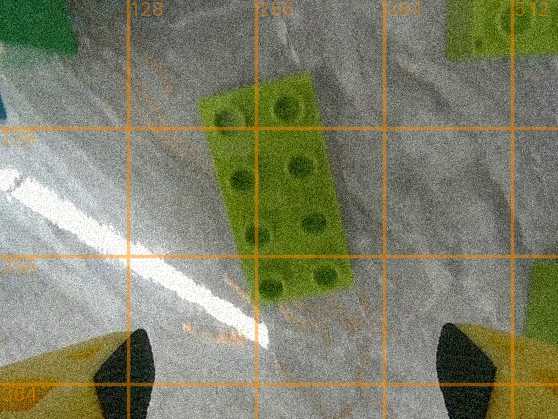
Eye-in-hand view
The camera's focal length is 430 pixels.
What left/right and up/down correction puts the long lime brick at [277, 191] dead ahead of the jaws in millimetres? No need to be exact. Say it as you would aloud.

four millimetres to the left; nineteen millimetres up

